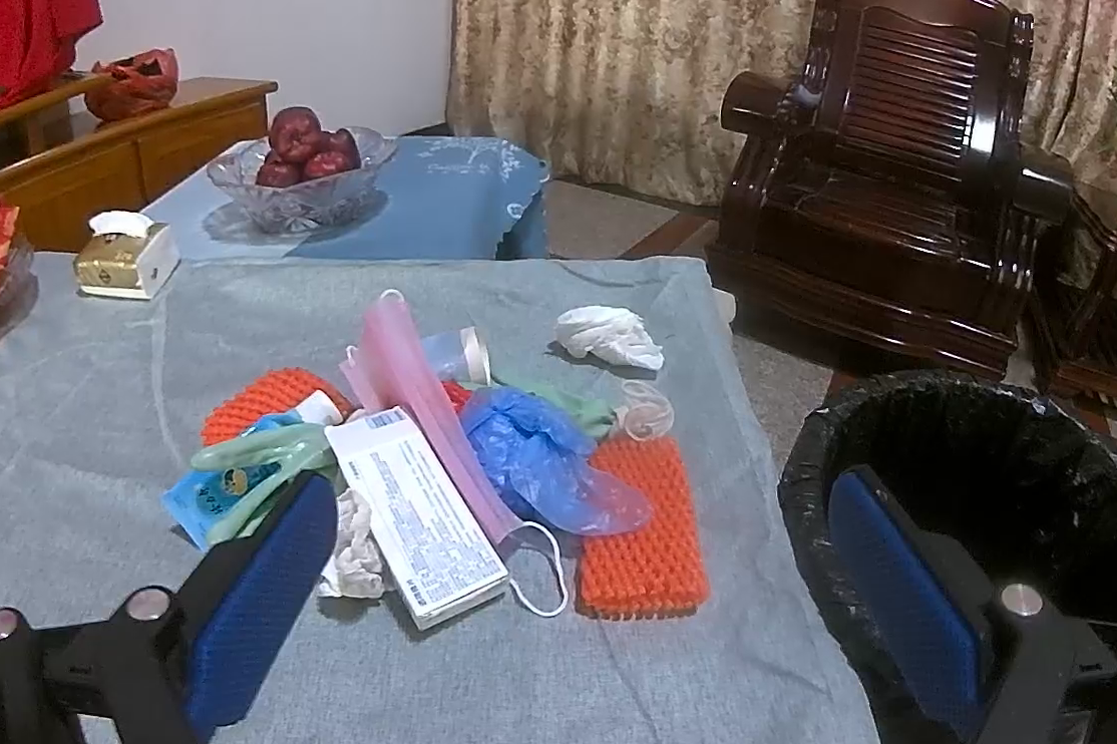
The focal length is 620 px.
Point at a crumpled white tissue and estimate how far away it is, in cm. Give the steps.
Pixel: (609, 336)
Edge pixels: (555, 324), (658, 345)
Apparent size = sqrt((658 - 555)**2 + (345 - 324)**2) = 105 px
Physical size ~ 8.7 cm
Depth = focal length * physical size / apparent size = 620 * 8.7 / 105 = 51.4 cm
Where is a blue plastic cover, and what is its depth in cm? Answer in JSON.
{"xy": [543, 456], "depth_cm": 35.2}
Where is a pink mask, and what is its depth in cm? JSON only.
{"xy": [423, 386], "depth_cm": 36.3}
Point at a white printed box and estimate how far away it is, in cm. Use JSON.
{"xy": [418, 521], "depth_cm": 30.4}
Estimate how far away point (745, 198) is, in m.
1.374
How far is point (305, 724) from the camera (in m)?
0.226
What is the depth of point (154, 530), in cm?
31.2
